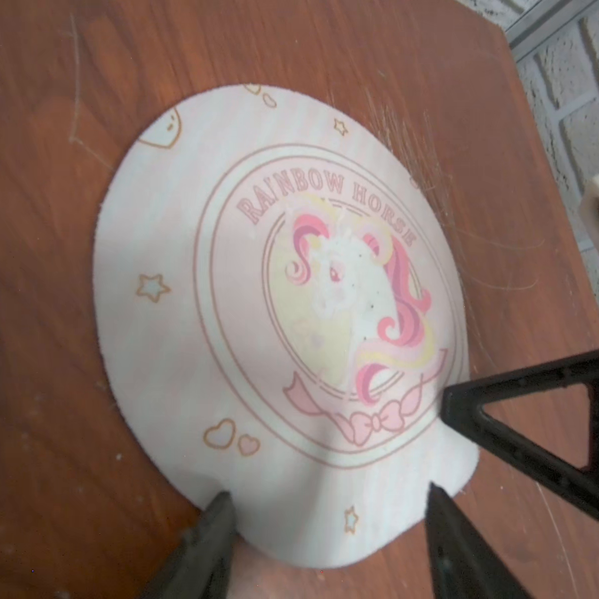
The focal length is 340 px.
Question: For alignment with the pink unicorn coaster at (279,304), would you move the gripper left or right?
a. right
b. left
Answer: b. left

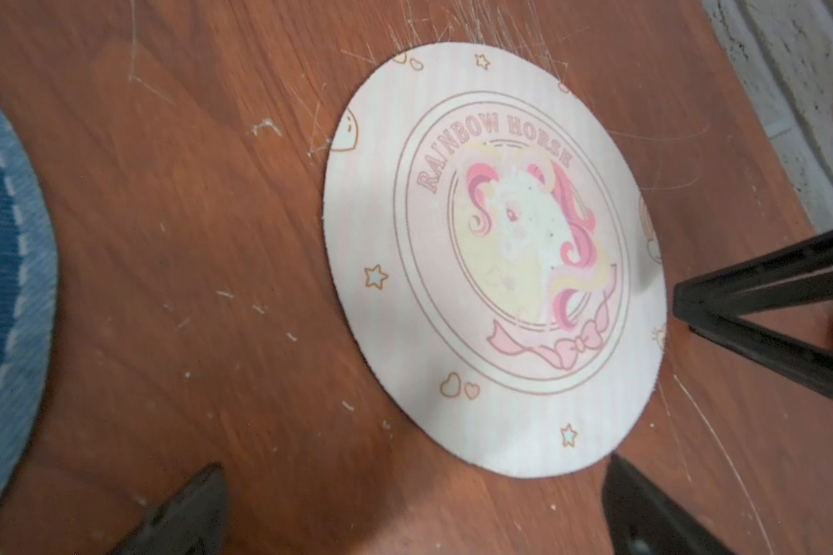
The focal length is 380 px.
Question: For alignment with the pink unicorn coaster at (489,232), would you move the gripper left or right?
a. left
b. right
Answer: b. right

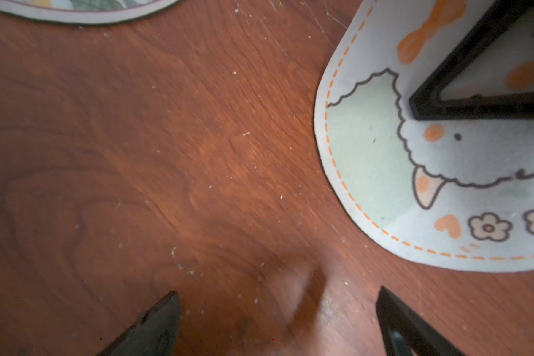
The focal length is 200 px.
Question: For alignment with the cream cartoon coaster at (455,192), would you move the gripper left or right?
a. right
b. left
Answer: a. right

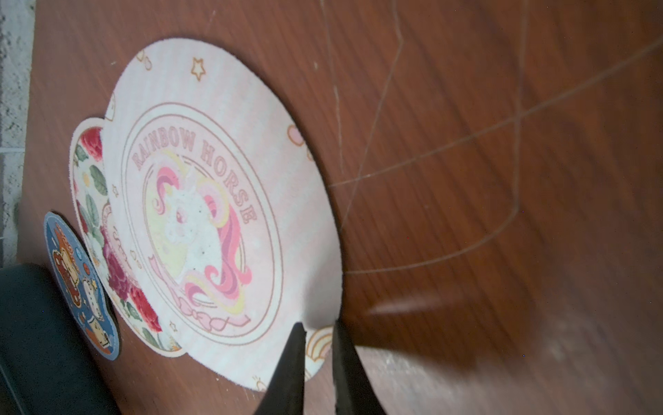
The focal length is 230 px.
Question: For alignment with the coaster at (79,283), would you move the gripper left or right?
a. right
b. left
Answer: b. left

